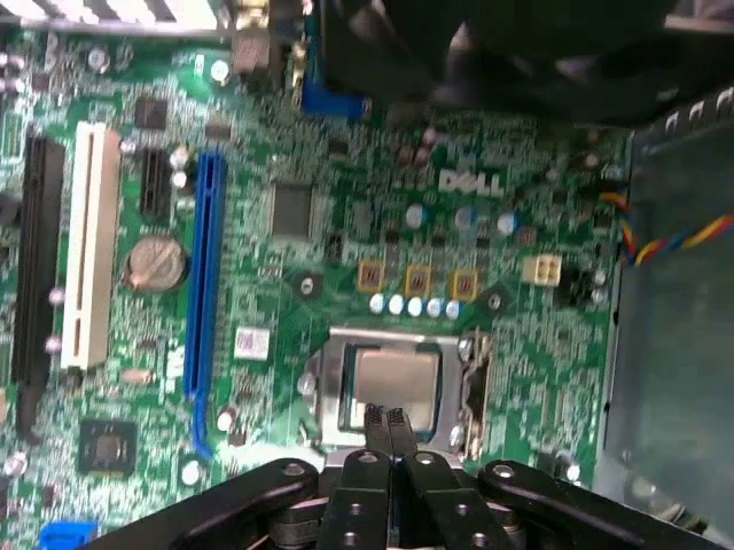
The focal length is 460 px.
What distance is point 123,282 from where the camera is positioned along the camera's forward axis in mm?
174

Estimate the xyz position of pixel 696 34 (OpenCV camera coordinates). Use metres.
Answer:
(0.074, -0.055, 0.100)

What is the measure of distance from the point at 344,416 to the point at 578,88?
0.135 metres

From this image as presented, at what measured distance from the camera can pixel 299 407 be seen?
0.591 feet

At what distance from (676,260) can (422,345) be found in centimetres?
9.8

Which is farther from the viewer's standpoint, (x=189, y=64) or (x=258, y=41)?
(x=189, y=64)

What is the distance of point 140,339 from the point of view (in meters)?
0.175

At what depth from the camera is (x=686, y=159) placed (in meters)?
0.163

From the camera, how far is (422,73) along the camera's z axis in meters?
0.121

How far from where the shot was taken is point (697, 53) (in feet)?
0.336

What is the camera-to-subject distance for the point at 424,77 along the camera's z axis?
0.403 ft

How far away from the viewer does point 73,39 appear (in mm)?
170

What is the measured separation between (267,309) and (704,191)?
0.162 metres

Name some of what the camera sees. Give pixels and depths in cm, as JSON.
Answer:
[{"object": "coin battery", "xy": [156, 261], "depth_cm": 16.9}, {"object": "cpu", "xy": [398, 378], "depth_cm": 17.7}, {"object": "green board", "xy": [344, 228], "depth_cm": 17.9}]

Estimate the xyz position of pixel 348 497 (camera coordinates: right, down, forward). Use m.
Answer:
(-0.003, 0.043, 0.090)

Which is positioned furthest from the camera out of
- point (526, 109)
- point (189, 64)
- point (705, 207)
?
point (189, 64)

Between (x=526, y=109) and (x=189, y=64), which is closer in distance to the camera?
(x=526, y=109)

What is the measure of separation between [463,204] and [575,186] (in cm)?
4.7
